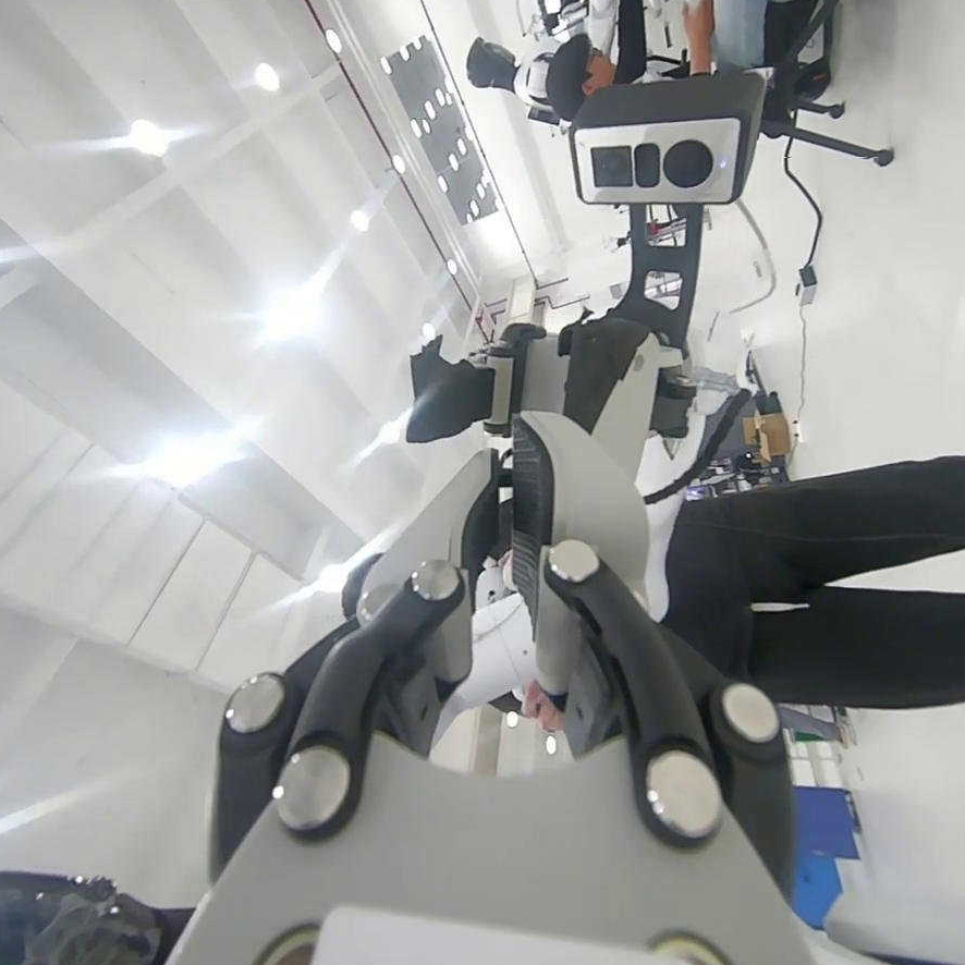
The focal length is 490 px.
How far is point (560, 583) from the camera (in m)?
0.083
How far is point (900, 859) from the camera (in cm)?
265.7
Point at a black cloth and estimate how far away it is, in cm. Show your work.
Location: (778, 544)
Endpoints: (898, 463), (915, 706)
Span in the image = √((915 - 898)² + (706 - 463)²) = 244 px
Real span ≈ 34.4 cm
Distance from the camera = focal length · real span / span in the image = 490 · 34.4 / 244 = 69.1 cm
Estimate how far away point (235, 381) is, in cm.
441.8
